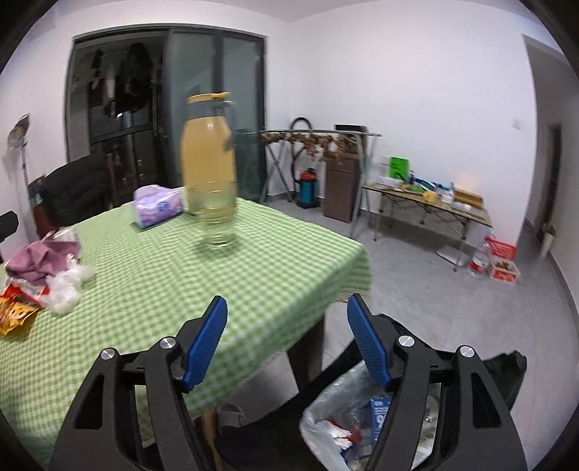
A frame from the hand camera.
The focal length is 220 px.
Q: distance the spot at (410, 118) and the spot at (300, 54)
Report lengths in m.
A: 1.67 m
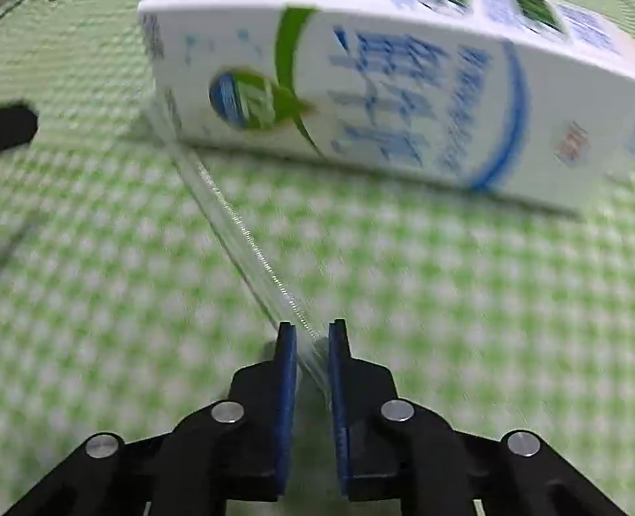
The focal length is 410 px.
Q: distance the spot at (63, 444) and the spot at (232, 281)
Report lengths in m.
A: 0.09 m
